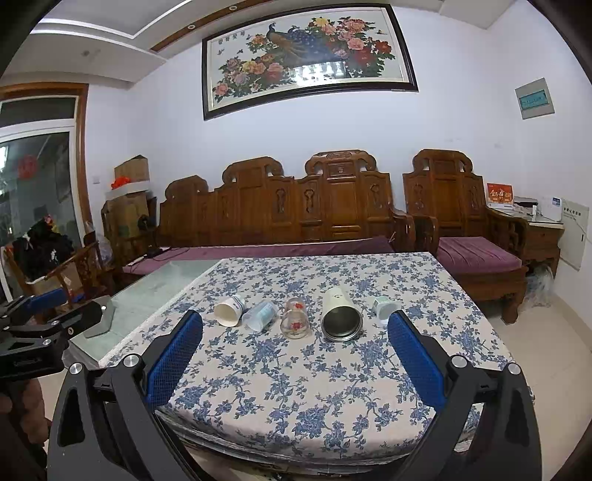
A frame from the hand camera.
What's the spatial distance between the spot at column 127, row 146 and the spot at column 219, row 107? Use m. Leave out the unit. 1.44
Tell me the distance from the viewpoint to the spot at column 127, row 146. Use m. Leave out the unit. 2.02
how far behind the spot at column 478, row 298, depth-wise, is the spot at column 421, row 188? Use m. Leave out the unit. 0.53
